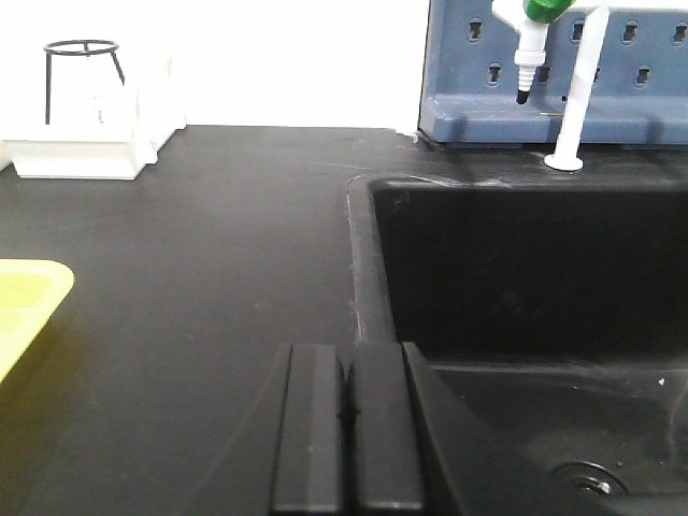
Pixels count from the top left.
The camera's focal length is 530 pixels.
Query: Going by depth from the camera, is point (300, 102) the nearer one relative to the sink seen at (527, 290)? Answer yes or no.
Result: No.
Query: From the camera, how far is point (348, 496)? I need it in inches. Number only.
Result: 3
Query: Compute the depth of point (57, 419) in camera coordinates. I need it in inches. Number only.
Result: 12
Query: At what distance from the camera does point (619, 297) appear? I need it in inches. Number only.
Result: 27
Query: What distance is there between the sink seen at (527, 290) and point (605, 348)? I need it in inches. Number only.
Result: 6
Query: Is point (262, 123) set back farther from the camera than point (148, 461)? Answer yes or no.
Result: Yes.
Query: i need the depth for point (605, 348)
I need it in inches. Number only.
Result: 28
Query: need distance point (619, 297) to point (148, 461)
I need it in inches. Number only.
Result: 24
